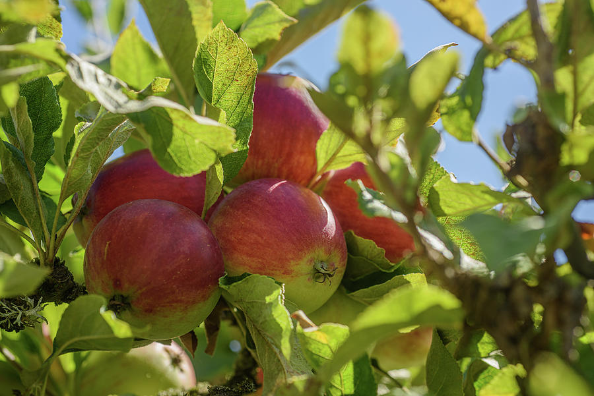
the apple at (136, 187) observed depth (inches): 17.8
camera-to-point (266, 39) distance (inches): 19.4
the green leaf at (228, 87) depth estimate (inches): 15.9
depth at the red and green apple at (154, 267) (inches): 15.2
